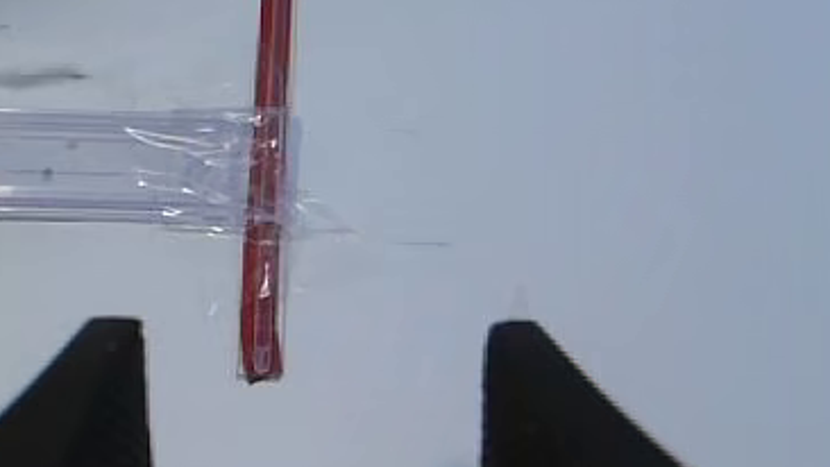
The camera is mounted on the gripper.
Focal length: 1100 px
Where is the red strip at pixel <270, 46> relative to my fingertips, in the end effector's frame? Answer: Left: 1.3 cm, down: 4.4 cm, forward: 24.7 cm.
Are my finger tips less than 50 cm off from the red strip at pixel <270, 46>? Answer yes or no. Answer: Yes.
